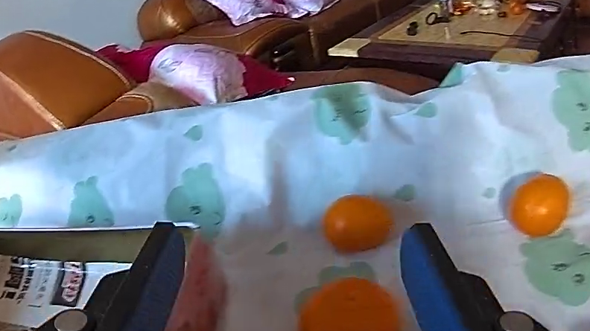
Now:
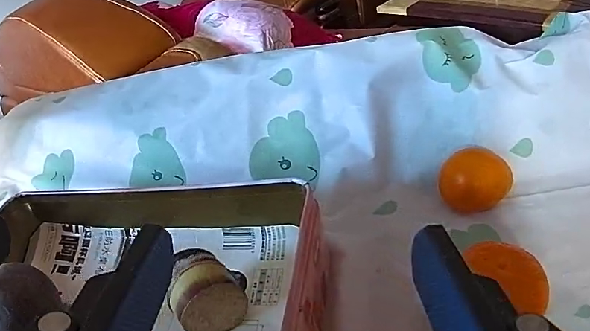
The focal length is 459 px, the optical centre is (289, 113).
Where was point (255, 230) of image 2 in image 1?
hidden
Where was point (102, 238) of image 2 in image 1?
[43, 269]
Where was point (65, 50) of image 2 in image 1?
[25, 94]
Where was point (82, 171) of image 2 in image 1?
[28, 213]
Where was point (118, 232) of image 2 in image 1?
[55, 264]
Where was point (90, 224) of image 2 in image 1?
[34, 257]
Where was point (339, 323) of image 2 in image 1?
out of view
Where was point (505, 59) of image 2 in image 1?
[390, 112]
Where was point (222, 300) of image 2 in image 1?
hidden
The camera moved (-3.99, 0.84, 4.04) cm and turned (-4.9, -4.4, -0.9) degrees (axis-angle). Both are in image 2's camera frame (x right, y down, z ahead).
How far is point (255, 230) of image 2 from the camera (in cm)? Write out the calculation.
In image 1: hidden, so can't triangulate
Estimated depth: about 23.9 cm
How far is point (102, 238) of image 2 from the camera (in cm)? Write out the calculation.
In image 1: (43, 269)
Lens distortion: too large to triangulate
Estimated depth: about 25.9 cm
